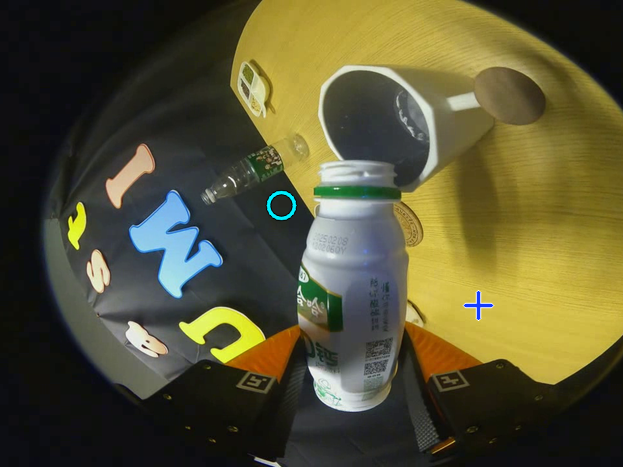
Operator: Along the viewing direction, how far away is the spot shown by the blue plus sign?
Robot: 221 mm.
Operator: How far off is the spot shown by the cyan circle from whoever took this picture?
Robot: 743 mm.
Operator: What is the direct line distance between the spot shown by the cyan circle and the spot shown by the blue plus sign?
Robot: 674 mm.
